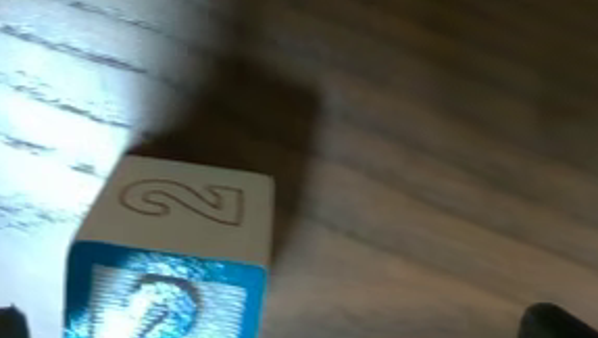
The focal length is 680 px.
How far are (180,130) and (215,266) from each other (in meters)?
0.034

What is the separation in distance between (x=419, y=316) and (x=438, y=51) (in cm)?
5.6

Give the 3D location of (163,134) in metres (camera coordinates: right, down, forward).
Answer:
(-0.025, -0.007, 0.125)

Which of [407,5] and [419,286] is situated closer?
[407,5]

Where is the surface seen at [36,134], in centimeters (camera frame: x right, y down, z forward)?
(-4.9, -0.6, 12.5)

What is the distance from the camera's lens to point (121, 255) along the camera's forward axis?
0.326 ft

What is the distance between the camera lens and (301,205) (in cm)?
13.1

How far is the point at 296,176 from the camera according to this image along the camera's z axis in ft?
0.423

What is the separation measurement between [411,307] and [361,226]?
2.2 cm

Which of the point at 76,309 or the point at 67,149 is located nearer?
the point at 76,309

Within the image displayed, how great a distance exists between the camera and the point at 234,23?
0.116 metres

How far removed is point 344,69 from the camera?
0.120 meters

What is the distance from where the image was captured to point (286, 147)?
0.415 ft

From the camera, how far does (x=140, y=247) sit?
99 mm

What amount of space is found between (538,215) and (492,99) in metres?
0.026

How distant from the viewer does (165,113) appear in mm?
123

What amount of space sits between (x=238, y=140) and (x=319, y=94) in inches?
0.69

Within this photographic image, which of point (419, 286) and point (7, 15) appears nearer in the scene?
point (7, 15)

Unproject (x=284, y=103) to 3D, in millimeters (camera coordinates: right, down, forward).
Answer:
(-3, -12, 123)

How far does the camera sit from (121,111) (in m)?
0.123

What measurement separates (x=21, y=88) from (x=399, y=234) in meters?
0.076
